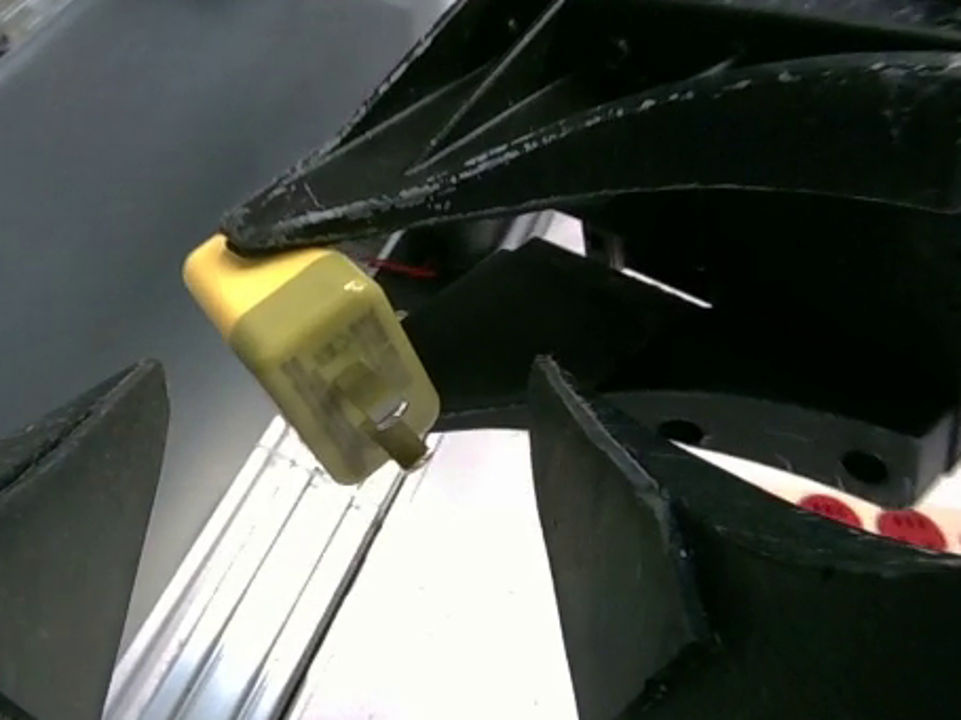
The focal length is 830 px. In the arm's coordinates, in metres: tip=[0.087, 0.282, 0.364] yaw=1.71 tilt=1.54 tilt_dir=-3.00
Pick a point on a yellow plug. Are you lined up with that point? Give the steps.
Yellow plug: pixel (303, 315)
Where the gripper would land, going straight down: (344, 382)
Offset right in the picture ≈ -0.006 m
Offset up in the picture ≈ 0.005 m
Picture right, in the arm's axes = (cos(yaw), sin(yaw)) = (cos(1.71), sin(1.71)) = (-0.139, 0.990)
Picture up, in the arm's axes = (-sin(yaw), cos(yaw)) = (-0.990, -0.139)
Move = offset right × picture right + offset up × picture up = -0.006 × (-0.139, 0.990) + 0.005 × (-0.990, -0.139) = (-0.004, -0.007) m
Target = tip + move = (0.087, 0.282) + (-0.004, -0.007) = (0.083, 0.275) m
Distance to move = √((-0.004)² + (-0.007)²) = 0.008 m
Lined up (within 0.02 m)? 0.008 < 0.02, so yes
